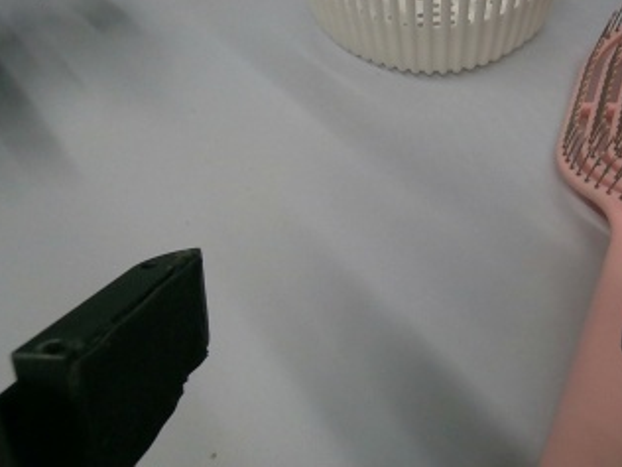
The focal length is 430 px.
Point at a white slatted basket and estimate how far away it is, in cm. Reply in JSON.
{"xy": [416, 32], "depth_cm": 20.0}
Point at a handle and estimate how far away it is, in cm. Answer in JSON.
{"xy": [605, 426], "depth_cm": 12.5}
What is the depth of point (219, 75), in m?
0.25
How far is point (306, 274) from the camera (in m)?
0.18
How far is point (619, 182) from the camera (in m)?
0.16
